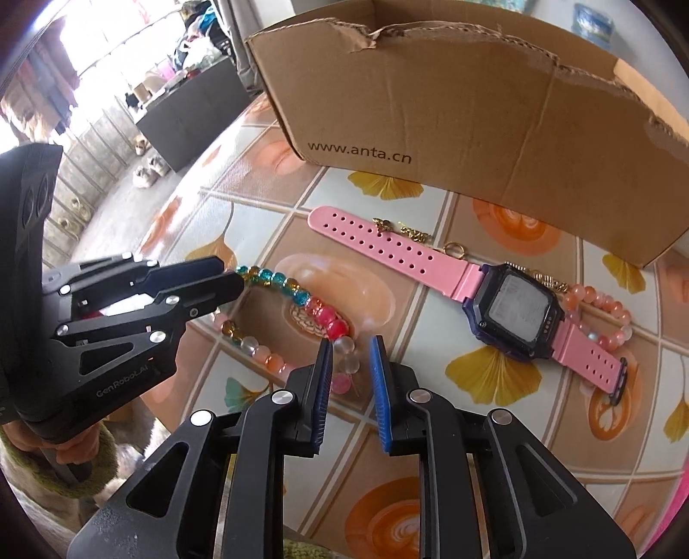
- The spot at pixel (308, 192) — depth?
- ~0.179 m.
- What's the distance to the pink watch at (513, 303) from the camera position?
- ~0.108 m.
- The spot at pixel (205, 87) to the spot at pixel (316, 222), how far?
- ~1.277 m.
